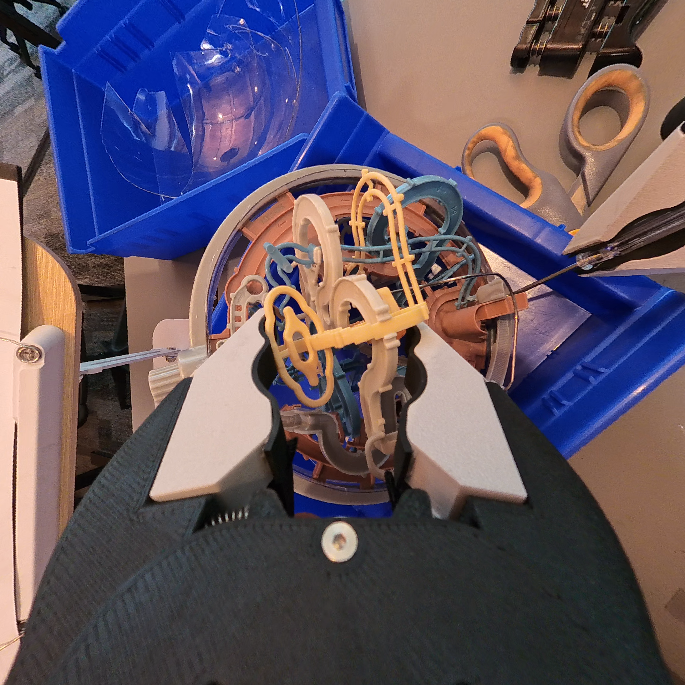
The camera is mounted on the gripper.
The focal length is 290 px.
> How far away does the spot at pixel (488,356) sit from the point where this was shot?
19.4 centimeters
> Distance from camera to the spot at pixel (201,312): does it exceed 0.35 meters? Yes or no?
no
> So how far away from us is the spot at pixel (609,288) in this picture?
16.4 centimeters
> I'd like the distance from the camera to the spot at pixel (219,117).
28.1 centimeters
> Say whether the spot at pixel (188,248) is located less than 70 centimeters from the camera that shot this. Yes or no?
yes
